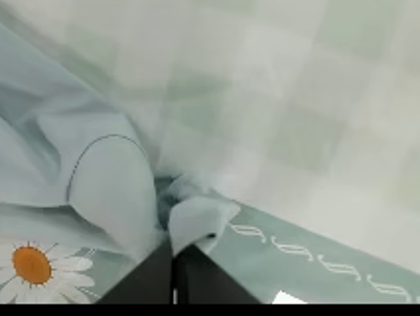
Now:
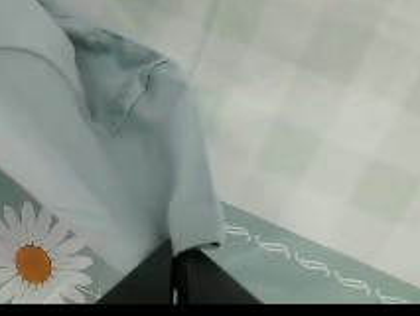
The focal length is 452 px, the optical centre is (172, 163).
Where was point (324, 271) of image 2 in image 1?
[354, 275]
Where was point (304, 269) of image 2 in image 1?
[330, 273]
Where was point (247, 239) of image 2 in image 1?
[262, 241]
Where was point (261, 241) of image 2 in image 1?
[278, 243]
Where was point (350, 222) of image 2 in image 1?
[385, 222]
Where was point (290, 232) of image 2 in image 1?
[313, 232]
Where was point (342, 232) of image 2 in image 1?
[375, 233]
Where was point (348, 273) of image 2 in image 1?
[382, 278]
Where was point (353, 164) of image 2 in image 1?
[390, 155]
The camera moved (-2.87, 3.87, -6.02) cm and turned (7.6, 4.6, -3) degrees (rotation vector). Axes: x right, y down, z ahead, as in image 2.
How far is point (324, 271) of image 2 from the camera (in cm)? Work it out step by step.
In image 1: (354, 275)
Lens distortion: small
Corrected for the turn = (354, 275) rotated by (-7.6, -4.6, 3) degrees = (312, 346)
Shift in y = 346 - 271 = 75 px
Pixels from centre = 346 - 163 = 183 px
Depth = (focal length * move down - pixels from centre * move ahead) / shift = (452 * 3.87 - 183 * (-6.02)) / 75 = (1749.24 - (-1101.66)) / 75 = 2850.9 / 75 = 38.0 cm
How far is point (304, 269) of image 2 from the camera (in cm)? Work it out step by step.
In image 1: (330, 273)
Lens distortion: small
Corrected for the turn = (330, 273) rotated by (-7.6, -4.6, 3) degrees = (289, 343)
Shift in y = 343 - 269 = 74 px
Pixels from centre = 343 - 163 = 180 px
Depth = (focal length * move down - pixels from centre * move ahead) / shift = (452 * 3.87 - 180 * (-6.02)) / 74 = (1749.24 - (-1083.6)) / 74 = 2832.84 / 74 = 38.3 cm
